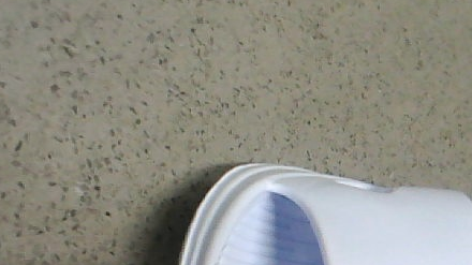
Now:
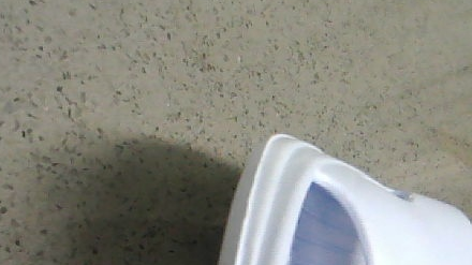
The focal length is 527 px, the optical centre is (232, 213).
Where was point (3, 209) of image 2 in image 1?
[139, 121]
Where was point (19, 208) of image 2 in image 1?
[152, 123]
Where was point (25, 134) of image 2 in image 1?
[162, 62]
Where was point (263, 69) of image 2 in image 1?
[370, 47]
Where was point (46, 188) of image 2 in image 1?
[174, 111]
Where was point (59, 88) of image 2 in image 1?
[193, 29]
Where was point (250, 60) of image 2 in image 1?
[359, 37]
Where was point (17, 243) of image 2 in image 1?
[147, 151]
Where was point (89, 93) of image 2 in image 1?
[217, 39]
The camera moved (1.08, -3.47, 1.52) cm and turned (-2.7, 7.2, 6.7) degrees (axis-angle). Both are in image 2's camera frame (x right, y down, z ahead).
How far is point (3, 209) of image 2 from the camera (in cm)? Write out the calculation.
Match in image 1: (139, 121)
Lens distortion: small
With the camera's turn undone = (139, 121) rotated by (2.7, -7.2, -6.7) degrees = (56, 108)
Parallax in y = 108 - 209 = -101 px
Pixels from centre = 108 - 213 = -105 px
Depth = (focal length × move down - pixels from centre × move ahead) / parallax = (527 × (-3.47) - (-105) × 1.52) / (-101) = (-1828.69 - (-159.6)) / (-101) = -1669.09 / (-101) = 16.5 cm
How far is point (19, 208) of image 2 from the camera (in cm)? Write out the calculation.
Match in image 1: (152, 123)
Lens distortion: small
With the camera's turn undone = (152, 123) rotated by (2.7, -7.2, -6.7) degrees = (70, 109)
Parallax in y = 109 - 208 = -99 px
Pixels from centre = 109 - 213 = -104 px
Depth = (focal length × move down - pixels from centre × move ahead) / parallax = (527 × (-3.47) - (-104) × 1.52) / (-99) = (-1828.69 - (-158.08)) / (-99) = -1670.61 / (-99) = 16.9 cm
